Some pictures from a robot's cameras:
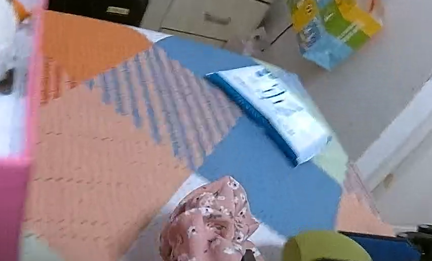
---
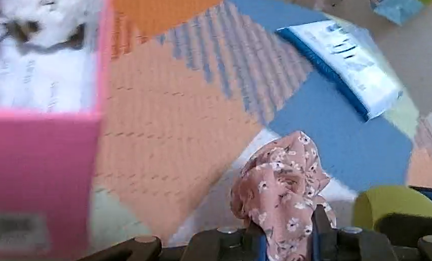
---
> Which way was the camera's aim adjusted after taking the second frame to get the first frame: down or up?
Up
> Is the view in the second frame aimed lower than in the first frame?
Yes
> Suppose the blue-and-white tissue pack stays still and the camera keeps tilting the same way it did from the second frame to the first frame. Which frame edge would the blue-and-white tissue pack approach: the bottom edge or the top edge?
The bottom edge
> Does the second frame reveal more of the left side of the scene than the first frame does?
Yes
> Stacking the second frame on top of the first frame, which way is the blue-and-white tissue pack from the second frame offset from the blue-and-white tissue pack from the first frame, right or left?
Right
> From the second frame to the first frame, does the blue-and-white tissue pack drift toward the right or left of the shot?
Left
